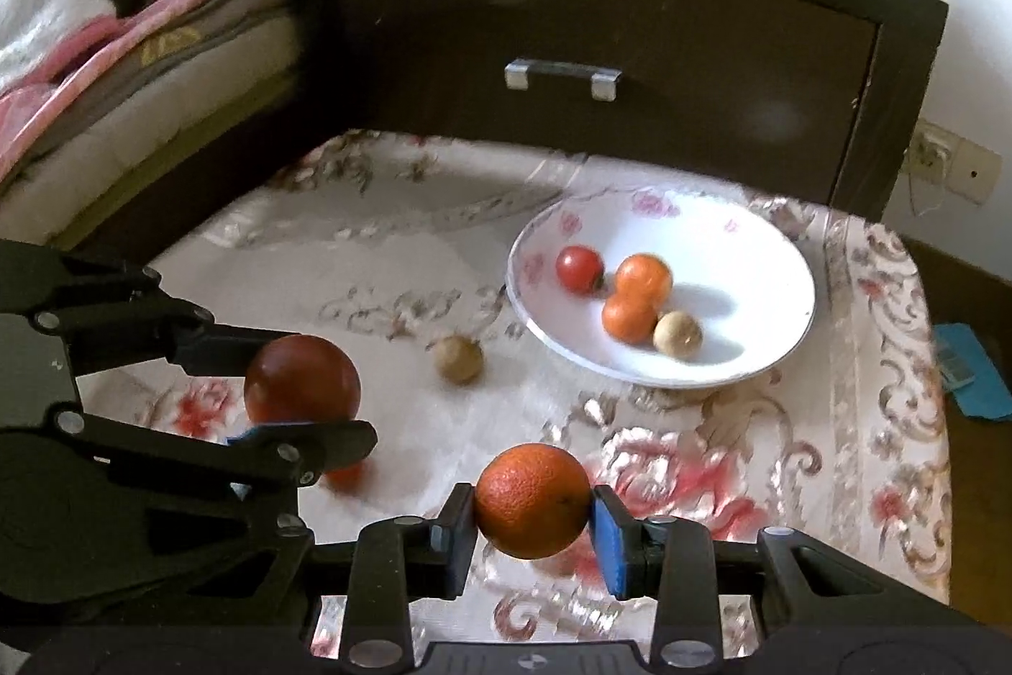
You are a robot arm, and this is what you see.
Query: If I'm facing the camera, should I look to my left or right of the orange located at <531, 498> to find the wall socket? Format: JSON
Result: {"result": "left"}
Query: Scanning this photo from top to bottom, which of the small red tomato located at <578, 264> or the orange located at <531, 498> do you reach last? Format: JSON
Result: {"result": "the orange"}
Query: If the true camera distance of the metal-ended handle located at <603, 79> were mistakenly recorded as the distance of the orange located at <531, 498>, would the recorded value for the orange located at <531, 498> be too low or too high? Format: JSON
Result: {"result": "too high"}
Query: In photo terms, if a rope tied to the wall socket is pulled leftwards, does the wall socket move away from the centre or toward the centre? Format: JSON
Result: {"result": "toward the centre"}
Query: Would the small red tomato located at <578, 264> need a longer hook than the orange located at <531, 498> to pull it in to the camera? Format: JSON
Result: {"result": "yes"}
